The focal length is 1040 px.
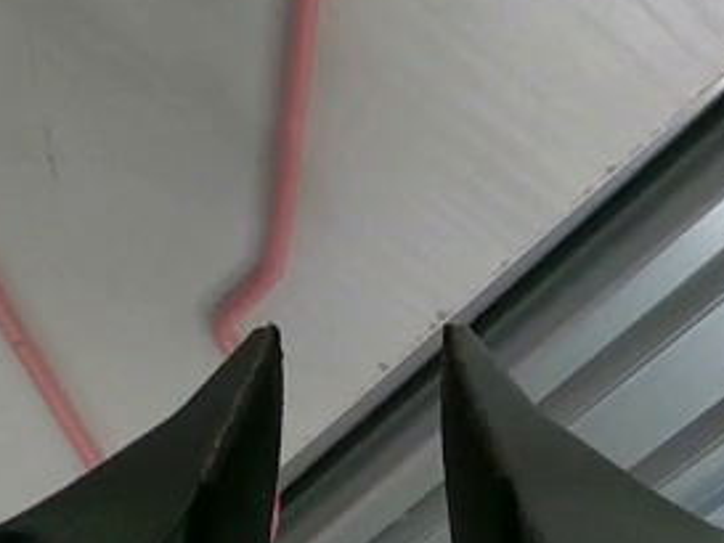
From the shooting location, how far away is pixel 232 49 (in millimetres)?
188

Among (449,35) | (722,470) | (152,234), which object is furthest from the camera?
(722,470)

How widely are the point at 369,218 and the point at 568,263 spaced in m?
0.043

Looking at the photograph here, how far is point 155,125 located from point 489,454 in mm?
122

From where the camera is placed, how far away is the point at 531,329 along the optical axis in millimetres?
223

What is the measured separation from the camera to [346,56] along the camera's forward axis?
18.9 centimetres

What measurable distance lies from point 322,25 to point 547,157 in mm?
51

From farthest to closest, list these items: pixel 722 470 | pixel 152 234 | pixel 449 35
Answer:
pixel 722 470 → pixel 152 234 → pixel 449 35

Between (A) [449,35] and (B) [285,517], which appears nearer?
(A) [449,35]

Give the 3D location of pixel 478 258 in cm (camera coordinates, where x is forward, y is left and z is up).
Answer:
(21.3, -2.3, 0.3)

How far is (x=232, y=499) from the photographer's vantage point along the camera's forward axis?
87 mm

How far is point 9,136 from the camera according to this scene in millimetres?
198

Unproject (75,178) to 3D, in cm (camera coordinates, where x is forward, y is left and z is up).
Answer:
(20.3, 5.7, 1.8)

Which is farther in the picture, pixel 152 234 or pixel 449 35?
pixel 152 234

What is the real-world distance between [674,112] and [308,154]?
0.230 feet

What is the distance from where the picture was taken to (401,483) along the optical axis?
0.243 metres

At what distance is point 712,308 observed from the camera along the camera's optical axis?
0.703ft

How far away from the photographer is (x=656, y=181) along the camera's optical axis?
0.679 feet

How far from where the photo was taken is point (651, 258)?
210 millimetres

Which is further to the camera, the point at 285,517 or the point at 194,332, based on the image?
the point at 285,517

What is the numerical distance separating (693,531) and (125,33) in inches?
5.60

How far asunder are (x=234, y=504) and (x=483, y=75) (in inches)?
4.78

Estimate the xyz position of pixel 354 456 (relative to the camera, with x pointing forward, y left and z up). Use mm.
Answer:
(246, 3, -43)
